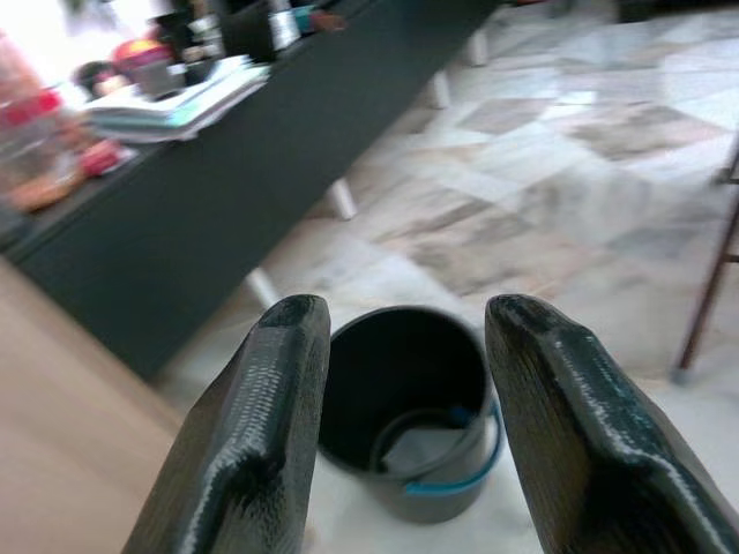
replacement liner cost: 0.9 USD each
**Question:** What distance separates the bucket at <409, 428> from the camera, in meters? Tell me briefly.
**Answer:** 0.895 meters or so.

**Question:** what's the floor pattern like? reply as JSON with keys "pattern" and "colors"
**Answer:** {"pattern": "irregular marble-look patchwork", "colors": ["white", "grey", "beige"]}

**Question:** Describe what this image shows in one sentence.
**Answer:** Two dark gripper fingers frame a dark round bin on a stone-look floor, with a long black low unit on white legs holding papers and other clutter to the left.

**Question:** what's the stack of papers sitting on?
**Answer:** the long black low unit

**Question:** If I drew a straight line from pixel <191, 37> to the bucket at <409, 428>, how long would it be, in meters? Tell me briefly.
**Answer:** Around 0.845 meters.

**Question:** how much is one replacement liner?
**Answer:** 0.9 USD

